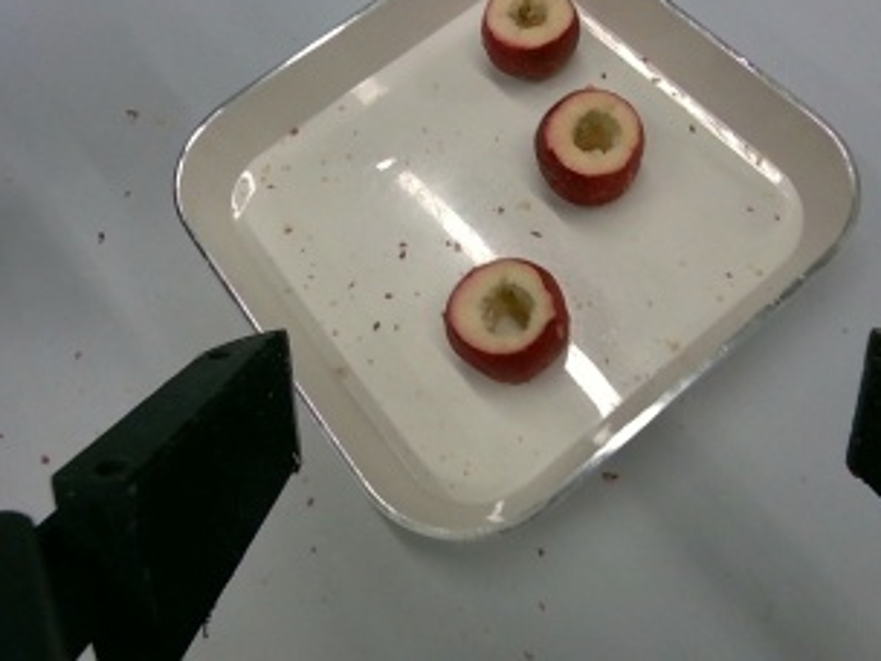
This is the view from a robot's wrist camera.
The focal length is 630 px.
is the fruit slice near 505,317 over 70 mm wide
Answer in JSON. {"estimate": false}
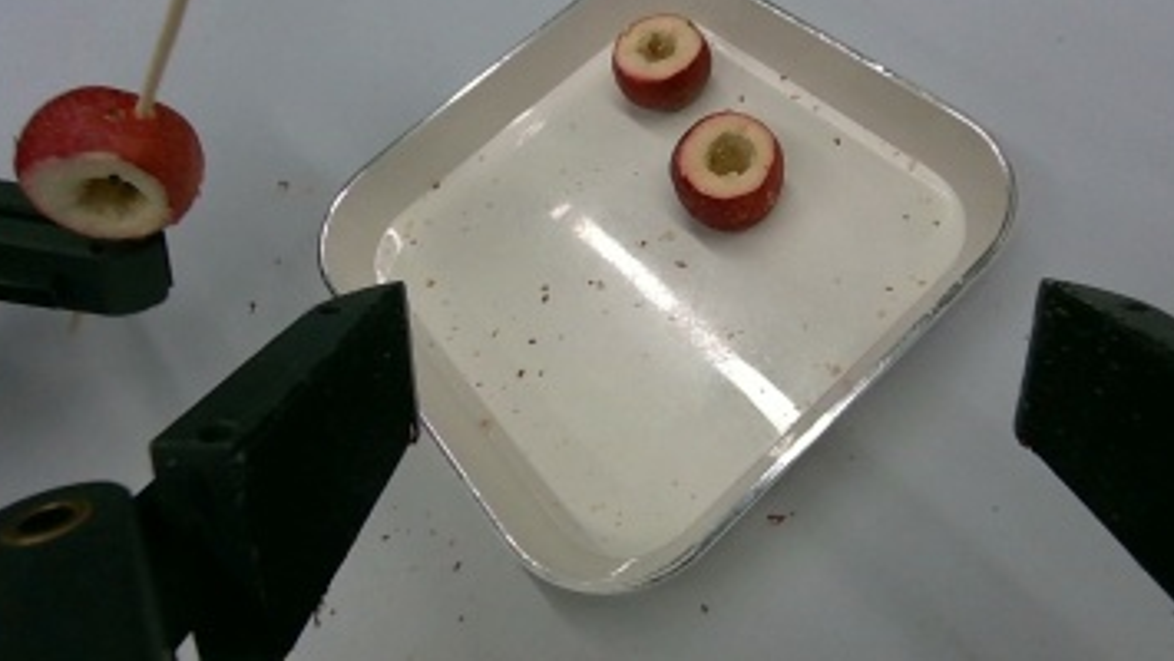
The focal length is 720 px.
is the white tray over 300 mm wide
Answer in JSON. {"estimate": false}
